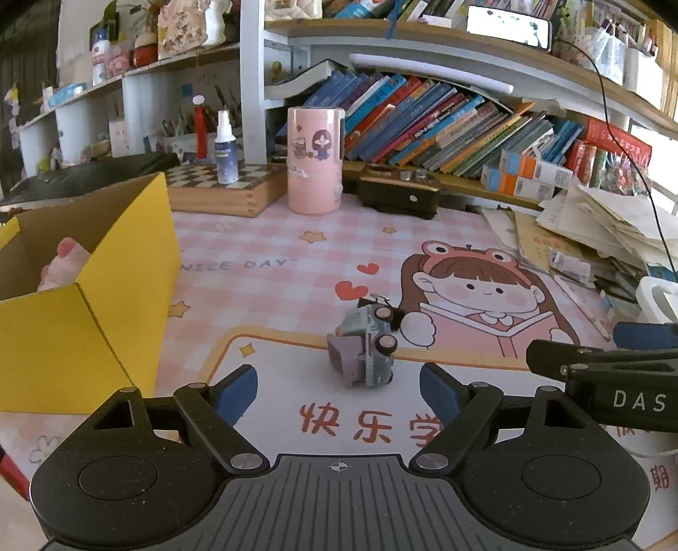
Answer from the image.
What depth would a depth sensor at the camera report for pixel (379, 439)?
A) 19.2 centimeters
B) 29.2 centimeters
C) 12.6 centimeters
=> A)
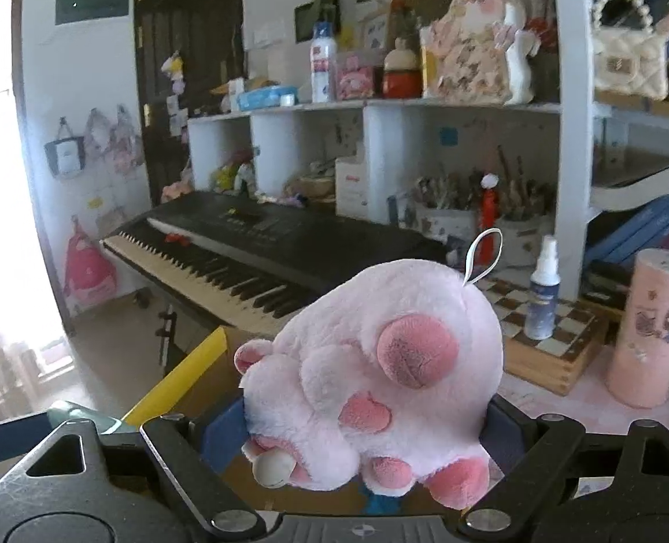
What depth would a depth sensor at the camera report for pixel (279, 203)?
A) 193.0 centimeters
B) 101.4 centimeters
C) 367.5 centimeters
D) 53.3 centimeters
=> B)
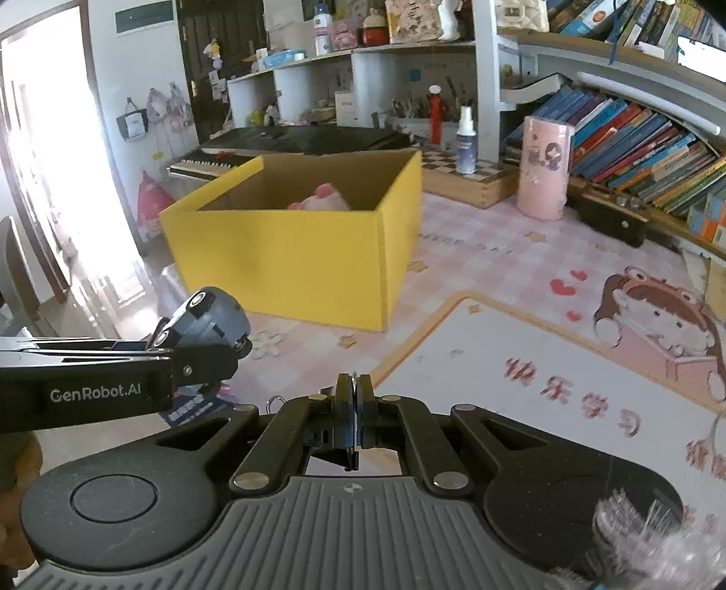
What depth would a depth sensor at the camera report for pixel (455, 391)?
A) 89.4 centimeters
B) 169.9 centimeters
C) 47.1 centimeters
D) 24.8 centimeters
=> D)
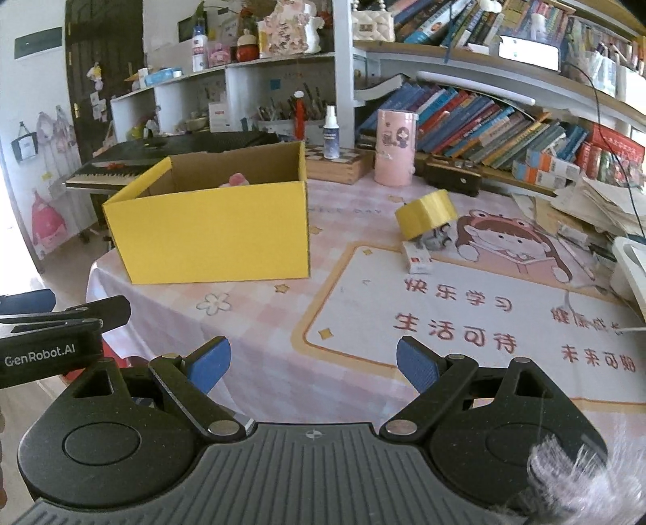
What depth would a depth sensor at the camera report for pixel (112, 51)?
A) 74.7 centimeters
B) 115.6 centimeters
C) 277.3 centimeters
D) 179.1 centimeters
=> B)
